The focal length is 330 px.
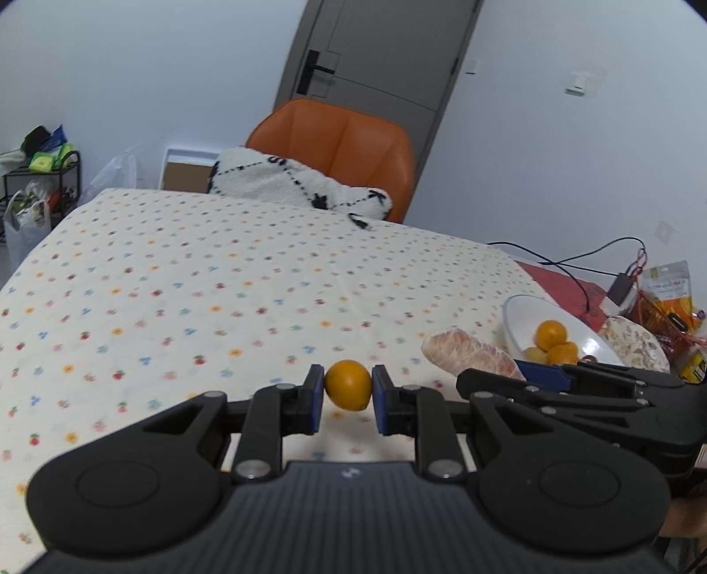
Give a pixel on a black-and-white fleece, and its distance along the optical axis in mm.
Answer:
(287, 181), 785 mm

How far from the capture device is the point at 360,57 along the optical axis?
52.61 inches

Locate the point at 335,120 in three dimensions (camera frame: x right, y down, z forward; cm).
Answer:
(-4.6, -51.8, 88.0)

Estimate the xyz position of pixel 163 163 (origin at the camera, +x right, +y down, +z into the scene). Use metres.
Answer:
(-0.917, -0.645, 1.332)

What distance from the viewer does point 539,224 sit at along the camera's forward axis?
1.051m

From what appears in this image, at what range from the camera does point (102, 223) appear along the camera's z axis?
0.953ft

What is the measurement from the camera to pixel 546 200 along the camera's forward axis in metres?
1.018

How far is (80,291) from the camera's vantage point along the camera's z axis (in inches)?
8.02

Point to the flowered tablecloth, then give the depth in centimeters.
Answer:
(220,287), 27.1 centimeters

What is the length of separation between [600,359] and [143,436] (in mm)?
457

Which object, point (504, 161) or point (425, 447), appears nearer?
point (425, 447)

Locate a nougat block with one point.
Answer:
(636, 345)

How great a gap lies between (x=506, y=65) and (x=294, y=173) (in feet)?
4.018

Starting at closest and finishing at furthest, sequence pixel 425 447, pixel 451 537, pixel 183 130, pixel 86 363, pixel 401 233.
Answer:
pixel 451 537
pixel 425 447
pixel 86 363
pixel 401 233
pixel 183 130

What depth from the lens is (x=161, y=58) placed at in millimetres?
1067

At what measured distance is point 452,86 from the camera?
4.990 feet

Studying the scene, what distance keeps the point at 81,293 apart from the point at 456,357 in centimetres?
28.6

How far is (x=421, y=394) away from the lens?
101 mm

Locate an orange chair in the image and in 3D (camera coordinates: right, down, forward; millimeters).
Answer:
[345,141], at (-15, -451, 893)

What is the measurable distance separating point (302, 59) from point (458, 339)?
63.87 inches

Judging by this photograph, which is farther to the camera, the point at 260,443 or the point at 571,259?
the point at 571,259
